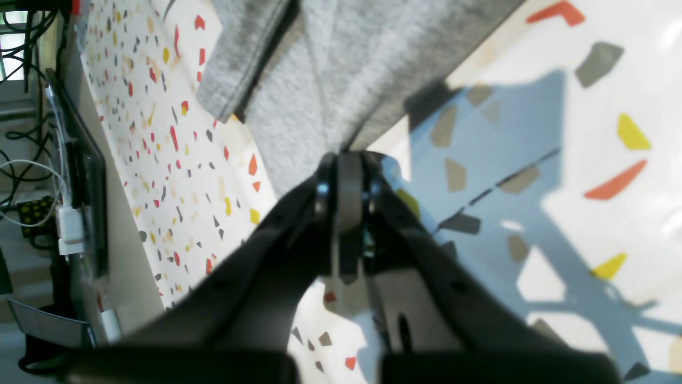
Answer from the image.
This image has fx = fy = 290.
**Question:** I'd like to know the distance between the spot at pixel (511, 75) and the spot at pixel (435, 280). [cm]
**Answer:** Straight line: 6.4 cm.

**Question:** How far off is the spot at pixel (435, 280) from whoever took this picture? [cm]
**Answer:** The camera is 6.5 cm from the spot at pixel (435, 280).

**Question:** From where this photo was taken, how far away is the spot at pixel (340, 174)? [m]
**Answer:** Somewhere near 0.099 m.

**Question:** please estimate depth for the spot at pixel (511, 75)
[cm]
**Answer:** It's roughly 8.4 cm from the lens.

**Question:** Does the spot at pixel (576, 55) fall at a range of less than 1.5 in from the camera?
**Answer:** No.

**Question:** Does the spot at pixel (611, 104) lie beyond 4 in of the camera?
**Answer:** No.

